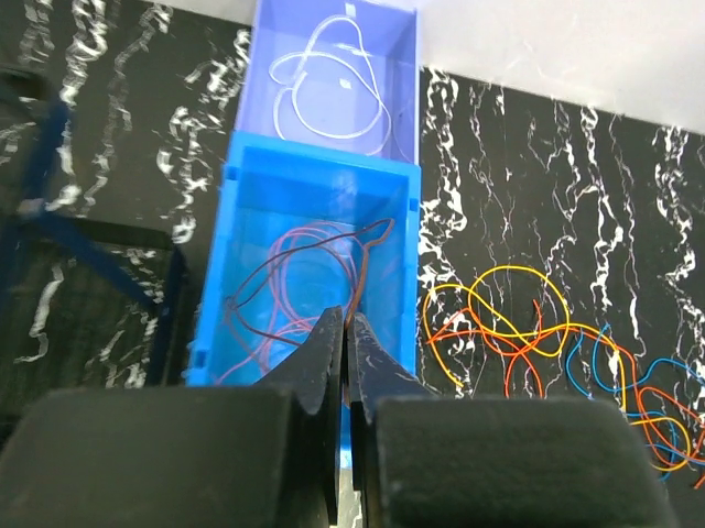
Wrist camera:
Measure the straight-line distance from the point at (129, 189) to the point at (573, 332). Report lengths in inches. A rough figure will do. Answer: 19 inches.
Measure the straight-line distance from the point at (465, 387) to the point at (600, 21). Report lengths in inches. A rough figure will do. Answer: 16 inches.
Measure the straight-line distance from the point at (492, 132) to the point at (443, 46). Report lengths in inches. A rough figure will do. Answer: 5 inches.
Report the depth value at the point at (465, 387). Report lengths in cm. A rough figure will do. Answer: 42 centimetres.
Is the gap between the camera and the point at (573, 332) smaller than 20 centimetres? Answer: Nope.
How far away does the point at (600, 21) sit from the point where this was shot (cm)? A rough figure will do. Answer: 46 centimetres.
